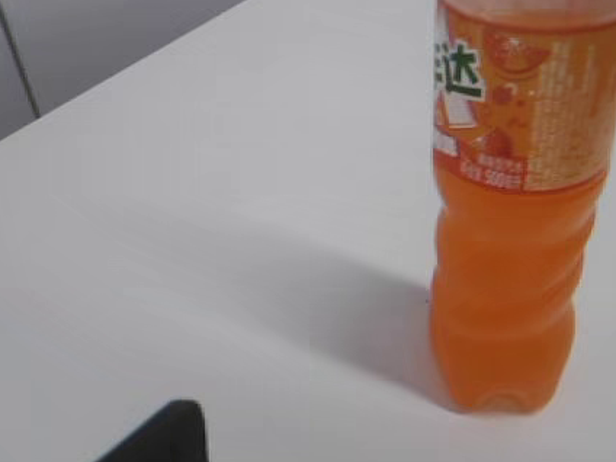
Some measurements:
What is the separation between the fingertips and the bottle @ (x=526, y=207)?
about 13.8 cm
